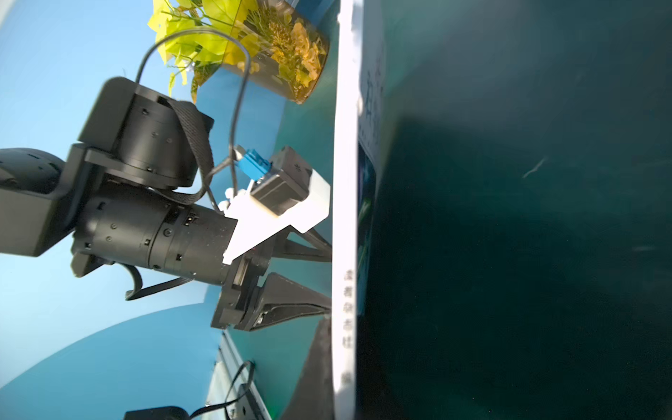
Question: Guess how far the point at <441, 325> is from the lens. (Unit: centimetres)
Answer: 15.7cm

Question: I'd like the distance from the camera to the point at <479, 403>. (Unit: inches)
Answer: 5.1in

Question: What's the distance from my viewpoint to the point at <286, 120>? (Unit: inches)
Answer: 23.5in

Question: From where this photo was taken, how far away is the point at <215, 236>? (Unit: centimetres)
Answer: 19.2cm

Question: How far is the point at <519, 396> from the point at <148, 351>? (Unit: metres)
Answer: 0.655m

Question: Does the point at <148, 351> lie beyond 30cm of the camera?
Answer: yes

